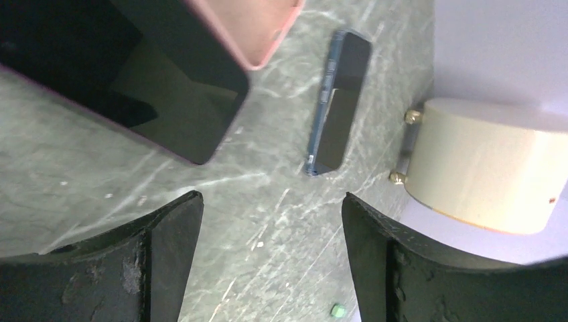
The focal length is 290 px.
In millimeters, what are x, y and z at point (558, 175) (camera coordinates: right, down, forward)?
(402, 18, 418)

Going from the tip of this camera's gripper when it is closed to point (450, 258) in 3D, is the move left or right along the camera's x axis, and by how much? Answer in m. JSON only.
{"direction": "right", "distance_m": 0.045}

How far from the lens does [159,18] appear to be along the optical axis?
0.140 m

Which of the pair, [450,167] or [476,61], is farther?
[476,61]

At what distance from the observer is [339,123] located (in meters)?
0.315

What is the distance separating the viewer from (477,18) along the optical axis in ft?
1.466

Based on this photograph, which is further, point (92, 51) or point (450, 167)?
point (450, 167)

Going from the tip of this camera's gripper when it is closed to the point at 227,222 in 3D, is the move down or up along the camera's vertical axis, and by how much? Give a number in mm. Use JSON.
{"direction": "down", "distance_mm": 32}

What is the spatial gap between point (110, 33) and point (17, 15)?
30 mm

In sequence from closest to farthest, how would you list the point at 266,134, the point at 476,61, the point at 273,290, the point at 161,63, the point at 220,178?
the point at 161,63 < the point at 220,178 < the point at 266,134 < the point at 273,290 < the point at 476,61

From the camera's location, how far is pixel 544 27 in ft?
1.348

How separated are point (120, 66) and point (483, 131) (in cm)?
47.8

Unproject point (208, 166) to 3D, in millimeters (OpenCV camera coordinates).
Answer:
(-53, 2, 204)

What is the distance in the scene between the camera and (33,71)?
4.38 inches

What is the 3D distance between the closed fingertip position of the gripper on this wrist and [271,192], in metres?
0.126

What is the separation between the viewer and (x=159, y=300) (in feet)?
0.322

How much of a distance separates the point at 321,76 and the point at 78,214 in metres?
0.221

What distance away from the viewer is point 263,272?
0.312m

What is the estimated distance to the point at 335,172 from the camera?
0.371 m

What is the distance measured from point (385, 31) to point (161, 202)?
12.78 inches

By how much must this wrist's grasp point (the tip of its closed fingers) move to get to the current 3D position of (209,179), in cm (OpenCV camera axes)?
(-4.7, -0.5, 6.0)

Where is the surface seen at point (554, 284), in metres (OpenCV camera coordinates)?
(0.035, 0.015, 0.037)

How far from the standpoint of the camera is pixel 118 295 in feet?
0.244

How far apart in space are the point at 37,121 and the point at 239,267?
20.3 centimetres

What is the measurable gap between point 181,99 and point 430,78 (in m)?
0.563

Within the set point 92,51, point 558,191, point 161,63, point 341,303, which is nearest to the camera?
point 92,51
